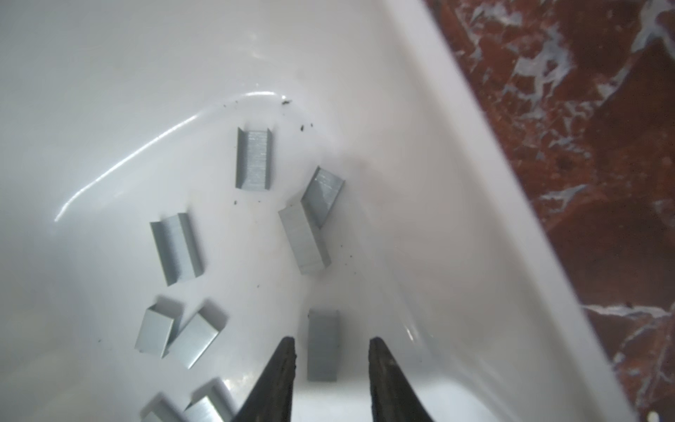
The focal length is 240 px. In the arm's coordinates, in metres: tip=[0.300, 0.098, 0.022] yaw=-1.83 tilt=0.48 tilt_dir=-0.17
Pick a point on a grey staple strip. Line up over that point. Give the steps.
Grey staple strip: pixel (324, 320)
Where the gripper would land: (326, 337)
Error right in the picture ≈ -0.002 m
Error up in the picture ≈ 0.007 m
Picture right, in the arm's axes = (cos(yaw), sin(yaw)) = (cos(-1.83), sin(-1.83)) = (-0.256, -0.967)
Picture up, in the arm's axes = (-sin(yaw), cos(yaw)) = (0.967, -0.256)
Move = error right × picture right + error up × picture up = -0.002 × (-0.256, -0.967) + 0.007 × (0.967, -0.256) = (0.007, 0.000) m
New position = tip + move = (0.300, 0.098) + (0.007, 0.000) = (0.307, 0.098) m
Distance to move = √(0.007² + 0.000²) = 0.007 m
Lined up before the move (within 0.02 m)? 0.007 < 0.02, so yes
